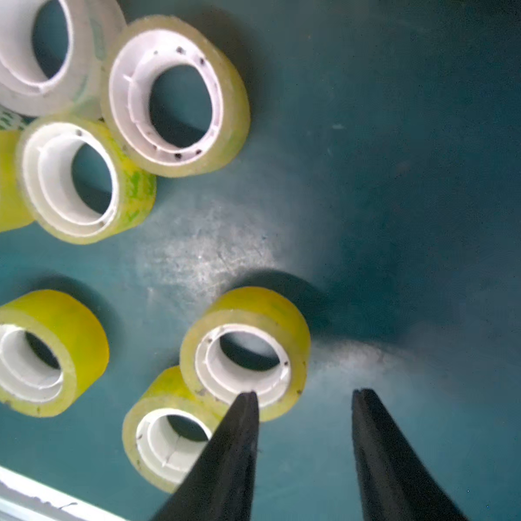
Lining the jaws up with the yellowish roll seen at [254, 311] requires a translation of 0.6 in left and 1.0 in up.
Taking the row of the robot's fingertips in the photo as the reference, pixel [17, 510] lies below it.
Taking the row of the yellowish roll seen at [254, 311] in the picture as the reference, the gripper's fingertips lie below it.
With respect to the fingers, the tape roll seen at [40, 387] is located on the left.
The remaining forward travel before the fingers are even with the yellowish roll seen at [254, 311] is 0.8 in.
